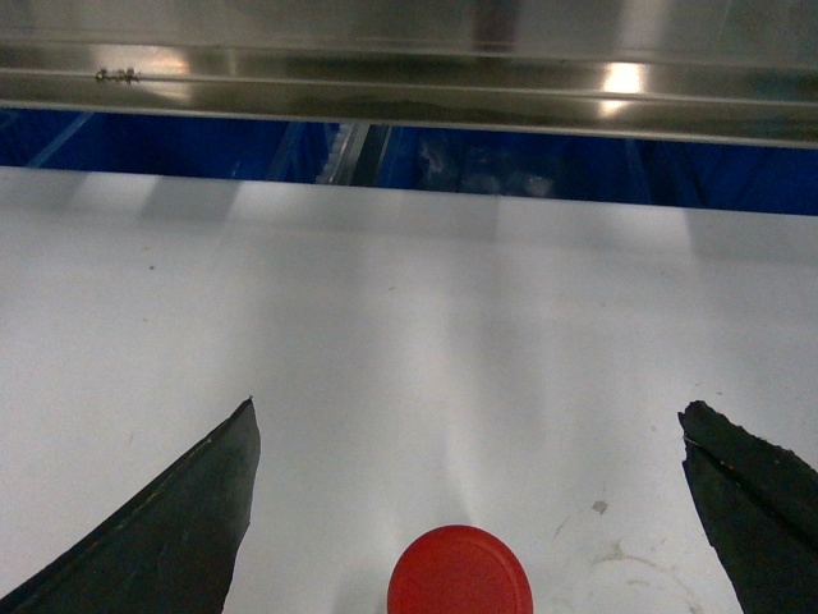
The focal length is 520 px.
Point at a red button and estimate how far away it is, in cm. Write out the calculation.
Position in the image: (455, 569)
Endpoints: (394, 569), (523, 569)
Size in the image = 523 − 394 = 129 px
True size ≈ 3.4 cm
Depth = focal length × true size ÷ size in the image = 520 × 3.4 ÷ 129 = 13.7 cm
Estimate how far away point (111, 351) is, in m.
0.260
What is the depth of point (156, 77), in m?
0.221
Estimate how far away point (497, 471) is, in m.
0.222
